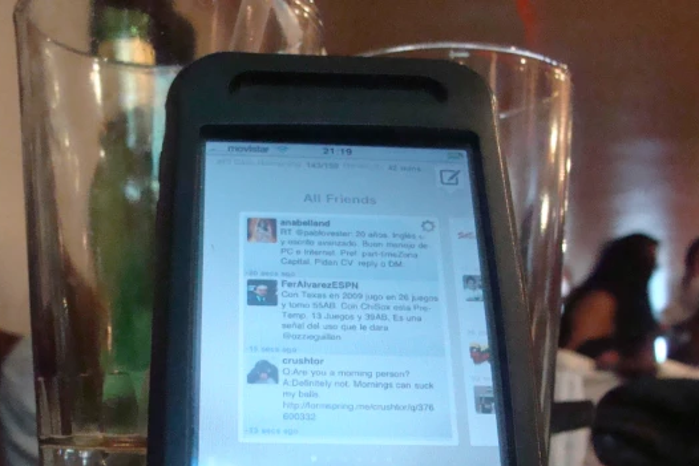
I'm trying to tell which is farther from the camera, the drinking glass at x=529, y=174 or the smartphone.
The drinking glass
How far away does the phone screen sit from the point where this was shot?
24.6 cm
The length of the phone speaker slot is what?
4.6 cm
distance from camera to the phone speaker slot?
25.5 cm
